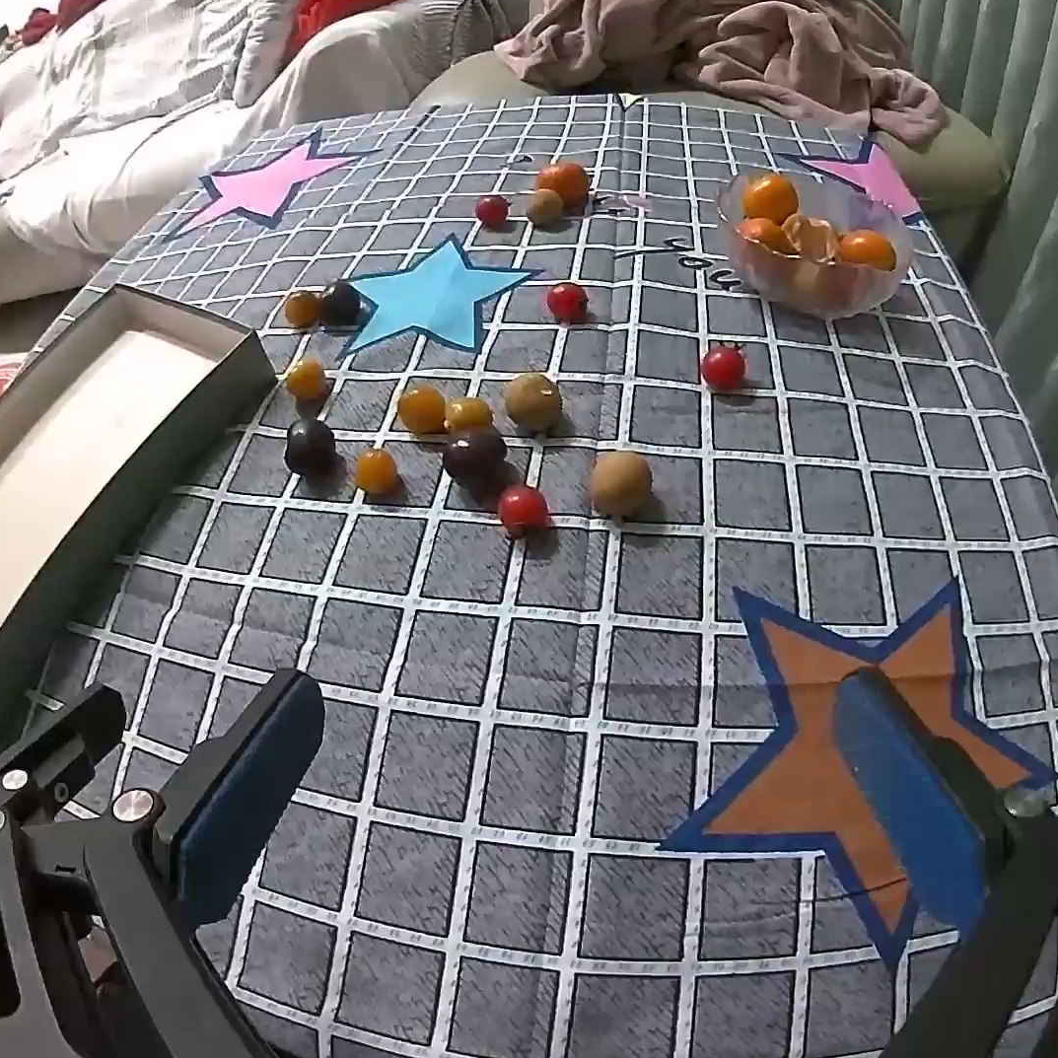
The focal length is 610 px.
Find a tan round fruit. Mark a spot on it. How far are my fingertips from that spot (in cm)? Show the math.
Where the fingertips would meet: pixel (580, 670), depth ≈ 12.9 cm
Tan round fruit: pixel (620, 475), depth ≈ 24.2 cm
Ahead = object depth - fingertip depth = 24.2 - 12.9 = 11.3 cm
Right of the fingertips ≈ 1.7 cm
Down from the fingertips ≈ -4.7 cm
Total distance = sqrt(ahead^2 + right^2 + down^2) = sqrt(11.3^2 + 1.7^2 + (-4.7)^2) = 12.4 cm
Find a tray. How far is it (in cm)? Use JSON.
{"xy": [95, 431], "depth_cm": 29.7}
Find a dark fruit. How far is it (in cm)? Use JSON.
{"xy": [308, 445], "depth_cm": 26.1}
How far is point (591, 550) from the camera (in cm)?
24.5
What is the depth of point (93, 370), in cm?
33.5
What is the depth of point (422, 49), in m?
0.86
